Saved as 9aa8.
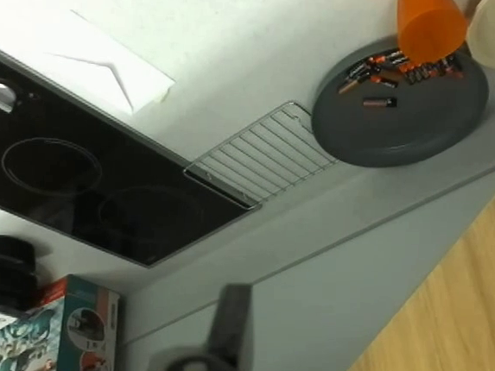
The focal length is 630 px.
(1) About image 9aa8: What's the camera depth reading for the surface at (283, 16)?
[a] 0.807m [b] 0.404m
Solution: a
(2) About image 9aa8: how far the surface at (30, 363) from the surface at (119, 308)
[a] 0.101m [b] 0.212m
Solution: b
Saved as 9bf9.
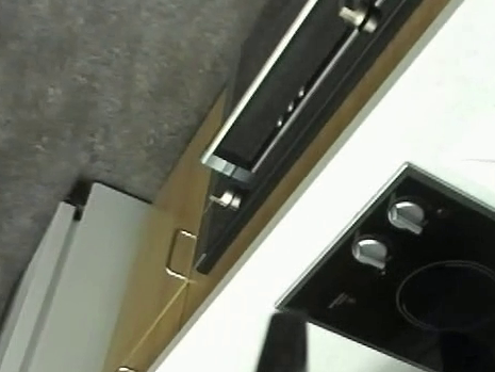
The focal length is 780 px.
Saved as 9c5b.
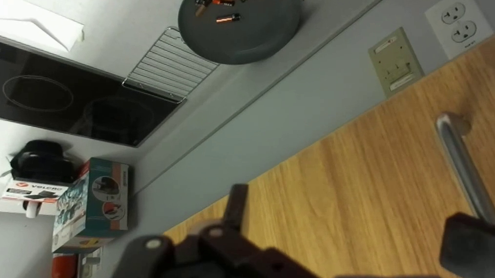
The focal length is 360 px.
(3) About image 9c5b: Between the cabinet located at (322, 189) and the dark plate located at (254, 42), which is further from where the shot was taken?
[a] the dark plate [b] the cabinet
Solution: a
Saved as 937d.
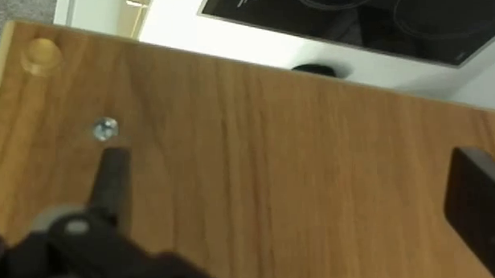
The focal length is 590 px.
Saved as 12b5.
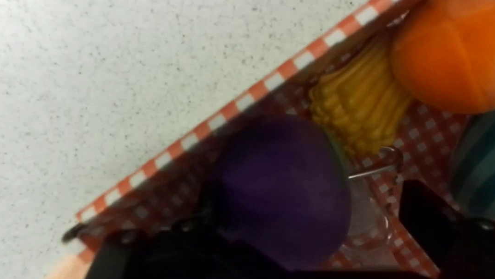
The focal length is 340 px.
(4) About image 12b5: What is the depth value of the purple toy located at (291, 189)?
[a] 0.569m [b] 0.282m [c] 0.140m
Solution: c
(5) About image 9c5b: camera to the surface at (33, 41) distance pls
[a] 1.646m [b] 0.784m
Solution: b
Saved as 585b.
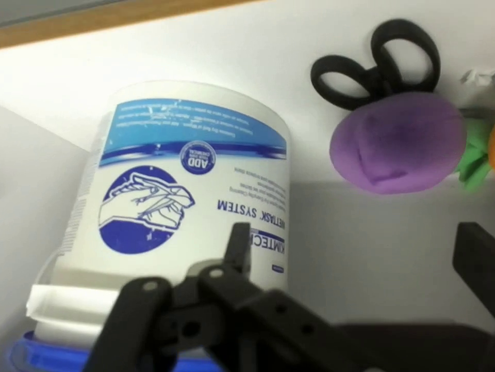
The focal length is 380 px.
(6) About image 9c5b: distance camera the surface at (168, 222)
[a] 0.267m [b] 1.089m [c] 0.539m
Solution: b
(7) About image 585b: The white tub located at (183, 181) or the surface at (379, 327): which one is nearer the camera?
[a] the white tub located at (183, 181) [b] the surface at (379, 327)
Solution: b
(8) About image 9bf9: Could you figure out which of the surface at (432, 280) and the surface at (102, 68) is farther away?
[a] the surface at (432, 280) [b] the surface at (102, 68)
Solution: b
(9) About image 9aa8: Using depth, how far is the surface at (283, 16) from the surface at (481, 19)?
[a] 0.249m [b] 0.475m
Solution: a
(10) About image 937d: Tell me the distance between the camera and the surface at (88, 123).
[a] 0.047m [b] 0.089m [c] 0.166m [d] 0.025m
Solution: c
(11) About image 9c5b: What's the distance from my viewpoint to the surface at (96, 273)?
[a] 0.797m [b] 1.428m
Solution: b
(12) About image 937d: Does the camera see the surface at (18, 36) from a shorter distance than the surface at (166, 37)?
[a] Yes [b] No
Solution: a
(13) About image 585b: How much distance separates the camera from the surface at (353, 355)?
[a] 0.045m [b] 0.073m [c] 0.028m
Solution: b
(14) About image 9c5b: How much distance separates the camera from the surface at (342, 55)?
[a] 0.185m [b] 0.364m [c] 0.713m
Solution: c
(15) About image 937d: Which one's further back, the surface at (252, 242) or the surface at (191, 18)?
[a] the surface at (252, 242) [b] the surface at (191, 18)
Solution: b
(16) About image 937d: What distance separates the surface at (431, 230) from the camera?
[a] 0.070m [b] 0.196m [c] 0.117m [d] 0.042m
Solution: b
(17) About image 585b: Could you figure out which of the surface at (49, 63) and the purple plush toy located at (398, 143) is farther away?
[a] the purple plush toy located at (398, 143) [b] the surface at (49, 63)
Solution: b
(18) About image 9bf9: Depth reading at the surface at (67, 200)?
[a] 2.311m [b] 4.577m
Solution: a
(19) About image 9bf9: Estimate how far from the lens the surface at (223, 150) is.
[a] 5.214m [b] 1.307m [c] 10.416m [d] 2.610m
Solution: b
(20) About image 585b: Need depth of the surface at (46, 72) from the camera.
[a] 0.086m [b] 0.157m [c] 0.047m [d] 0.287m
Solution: d
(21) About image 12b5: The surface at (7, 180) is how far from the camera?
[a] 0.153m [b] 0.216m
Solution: b
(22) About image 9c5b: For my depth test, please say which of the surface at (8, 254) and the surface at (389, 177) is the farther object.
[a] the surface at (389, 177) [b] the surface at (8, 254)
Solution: b
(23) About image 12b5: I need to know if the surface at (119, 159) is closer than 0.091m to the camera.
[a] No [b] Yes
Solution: a
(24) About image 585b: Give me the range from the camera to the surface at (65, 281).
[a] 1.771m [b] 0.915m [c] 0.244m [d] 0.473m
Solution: c
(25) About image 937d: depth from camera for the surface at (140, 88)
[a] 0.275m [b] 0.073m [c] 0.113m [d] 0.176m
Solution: d
